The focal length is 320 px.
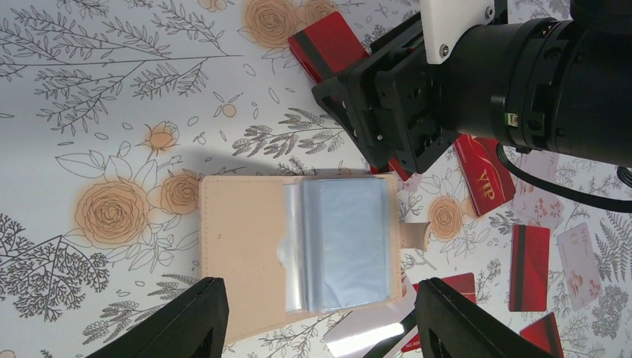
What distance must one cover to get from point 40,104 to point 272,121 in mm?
139

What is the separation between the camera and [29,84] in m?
0.185

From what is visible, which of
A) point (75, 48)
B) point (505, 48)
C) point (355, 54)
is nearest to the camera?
point (505, 48)

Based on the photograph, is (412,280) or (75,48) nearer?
(75,48)

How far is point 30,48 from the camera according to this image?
0.612 ft

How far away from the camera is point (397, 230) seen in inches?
10.39

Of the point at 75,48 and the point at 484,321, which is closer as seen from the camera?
the point at 484,321

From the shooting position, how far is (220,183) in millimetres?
201

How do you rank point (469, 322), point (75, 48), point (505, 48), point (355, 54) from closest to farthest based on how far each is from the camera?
point (469, 322) → point (505, 48) → point (75, 48) → point (355, 54)

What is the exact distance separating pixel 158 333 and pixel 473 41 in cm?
17.1

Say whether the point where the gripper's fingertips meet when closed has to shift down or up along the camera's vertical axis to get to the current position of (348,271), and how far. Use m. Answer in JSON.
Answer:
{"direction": "down", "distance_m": 0.035}

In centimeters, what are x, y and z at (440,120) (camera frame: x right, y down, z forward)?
(6.9, -3.2, 17.9)

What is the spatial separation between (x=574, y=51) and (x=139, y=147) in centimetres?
22.9

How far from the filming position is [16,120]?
182 mm

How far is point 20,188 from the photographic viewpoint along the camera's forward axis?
18.1cm

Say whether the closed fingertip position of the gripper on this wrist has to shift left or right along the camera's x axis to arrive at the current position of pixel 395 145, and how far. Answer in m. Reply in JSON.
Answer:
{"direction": "right", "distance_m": 0.044}

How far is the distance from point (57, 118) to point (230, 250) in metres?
0.129

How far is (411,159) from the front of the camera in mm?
182

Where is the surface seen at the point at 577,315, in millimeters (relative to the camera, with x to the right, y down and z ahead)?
(284, 150, 348)

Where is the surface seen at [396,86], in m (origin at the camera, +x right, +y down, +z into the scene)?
(0.038, -0.044, 0.155)

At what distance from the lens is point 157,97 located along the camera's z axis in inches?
8.26

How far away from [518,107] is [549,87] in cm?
1.3

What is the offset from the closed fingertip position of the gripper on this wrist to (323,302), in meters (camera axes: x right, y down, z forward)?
(0.002, 0.057, 0.141)

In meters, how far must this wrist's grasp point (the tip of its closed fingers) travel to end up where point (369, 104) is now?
0.114

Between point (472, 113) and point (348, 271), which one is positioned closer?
point (472, 113)

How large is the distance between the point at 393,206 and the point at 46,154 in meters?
0.237

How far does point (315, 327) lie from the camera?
9.46 inches
